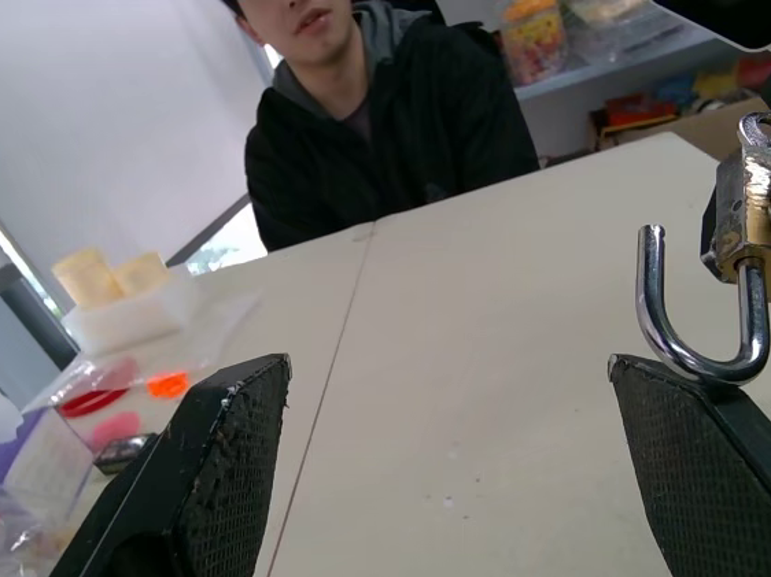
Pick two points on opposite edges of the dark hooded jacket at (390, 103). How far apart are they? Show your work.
Real span ≈ 43.6 cm
Edges: (245, 149), (503, 69)
Span in pixels = √((503 − 245)² + (149 − 69)²) = 270 px
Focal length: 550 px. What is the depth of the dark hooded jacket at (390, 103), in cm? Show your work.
Depth = focal length × real span ÷ span in pixels = 550 × 43.6 ÷ 270 = 88.8 cm
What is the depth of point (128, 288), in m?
0.60
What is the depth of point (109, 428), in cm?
45.1
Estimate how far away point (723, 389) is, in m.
0.07
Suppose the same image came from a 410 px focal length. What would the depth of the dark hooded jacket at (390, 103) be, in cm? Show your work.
Depth = focal length × real span ÷ span in pixels = 410 × 43.6 ÷ 270 = 66.2 cm
